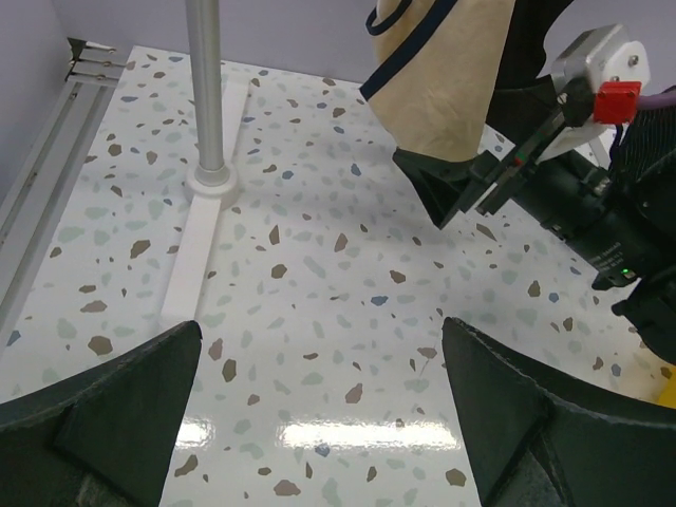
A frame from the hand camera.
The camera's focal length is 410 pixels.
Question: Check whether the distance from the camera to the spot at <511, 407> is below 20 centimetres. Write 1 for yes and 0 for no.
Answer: 1

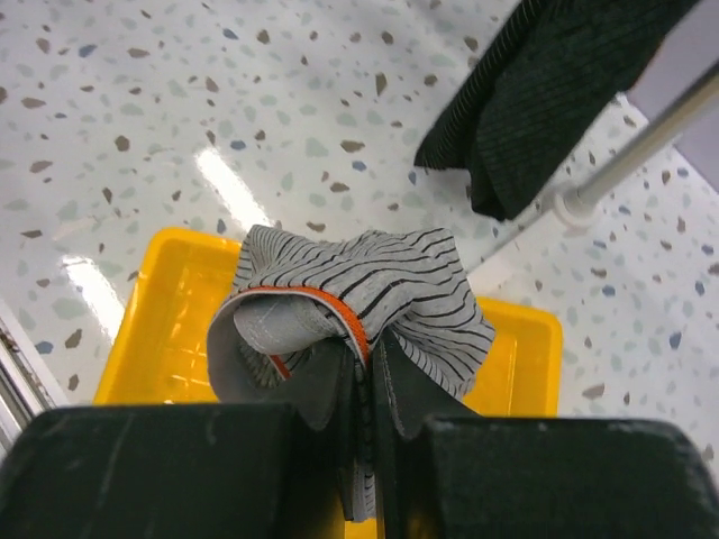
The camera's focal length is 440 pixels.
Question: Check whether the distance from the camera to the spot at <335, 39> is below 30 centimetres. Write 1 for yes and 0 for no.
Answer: 0

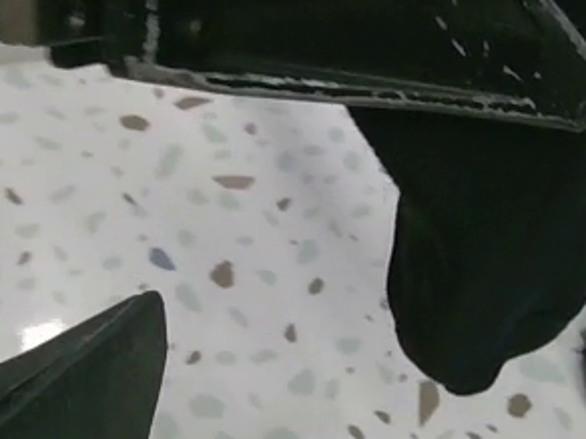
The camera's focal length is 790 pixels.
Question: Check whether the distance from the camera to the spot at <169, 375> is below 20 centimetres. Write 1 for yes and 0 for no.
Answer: 0

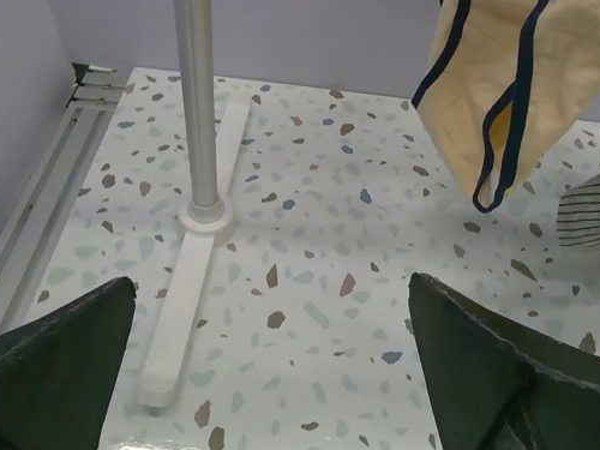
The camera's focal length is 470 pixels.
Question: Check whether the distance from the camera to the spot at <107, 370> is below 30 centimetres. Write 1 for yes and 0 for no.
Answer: 1

